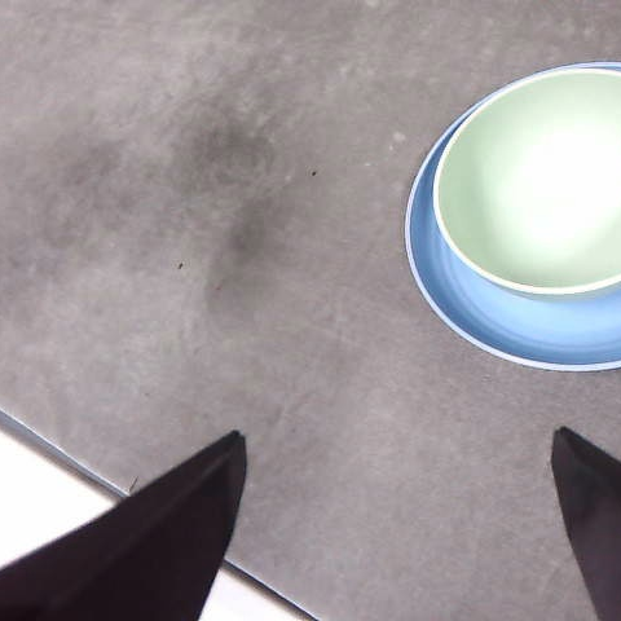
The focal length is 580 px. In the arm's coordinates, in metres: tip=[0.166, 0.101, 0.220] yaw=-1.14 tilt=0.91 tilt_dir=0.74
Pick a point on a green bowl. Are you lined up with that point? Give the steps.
Green bowl: pixel (571, 181)
Spot straight below the gripper: (542, 545)
Gap right in the image ≈ 0.041 m
Gap up in the image ≈ 0.208 m
Image right, in the arm's axes = (cos(yaw), sin(yaw)) = (cos(-1.14), sin(-1.14)) = (0.418, -0.909)
Image up, in the arm's axes = (-sin(yaw), cos(yaw)) = (0.909, 0.418)
Move = gap right × image right + gap up × image up = 0.041 × (0.418, -0.909) + 0.208 × (0.909, 0.418) = (0.206, 0.050) m
Goal = tip + move = (0.166, 0.101) + (0.206, 0.050) = (0.372, 0.151) m
Length of the move = √(0.206² + 0.050²) = 0.212 m
Lined up (within 0.02 m)? 0.212 ≥ 0.02, so no
